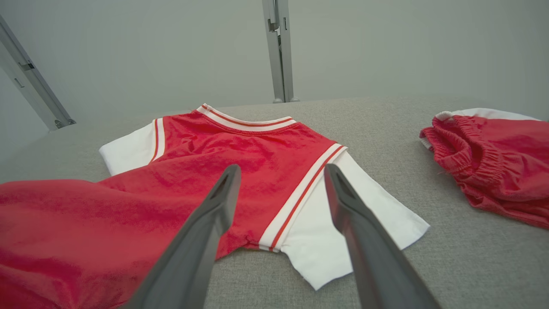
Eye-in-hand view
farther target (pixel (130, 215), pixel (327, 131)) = Pixel (327, 131)
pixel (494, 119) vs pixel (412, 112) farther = Pixel (412, 112)
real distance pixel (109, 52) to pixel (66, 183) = 30 inches
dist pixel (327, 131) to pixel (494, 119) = 8 inches
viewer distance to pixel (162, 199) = 9 inches
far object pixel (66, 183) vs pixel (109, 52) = Pixel (109, 52)
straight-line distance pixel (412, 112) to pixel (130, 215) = 17 inches
